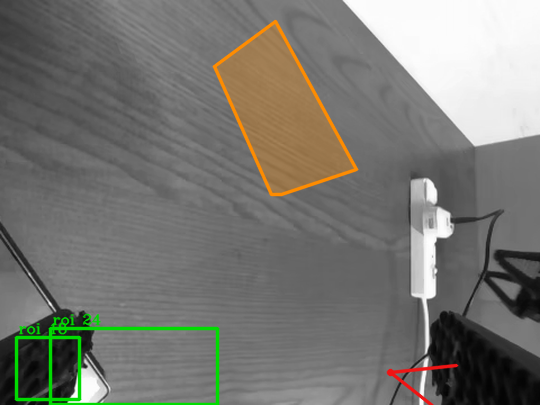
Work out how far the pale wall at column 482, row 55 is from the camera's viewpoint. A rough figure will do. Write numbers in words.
sixty-five centimetres
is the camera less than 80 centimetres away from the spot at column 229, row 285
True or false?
true
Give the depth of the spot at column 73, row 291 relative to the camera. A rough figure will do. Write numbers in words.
twenty-three centimetres
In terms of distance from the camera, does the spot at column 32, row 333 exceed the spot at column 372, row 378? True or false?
false
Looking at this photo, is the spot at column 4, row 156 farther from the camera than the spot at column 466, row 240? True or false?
false
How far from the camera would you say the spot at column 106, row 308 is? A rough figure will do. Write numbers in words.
twenty-five centimetres
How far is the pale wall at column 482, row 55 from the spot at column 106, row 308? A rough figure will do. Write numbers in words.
seventy-one centimetres
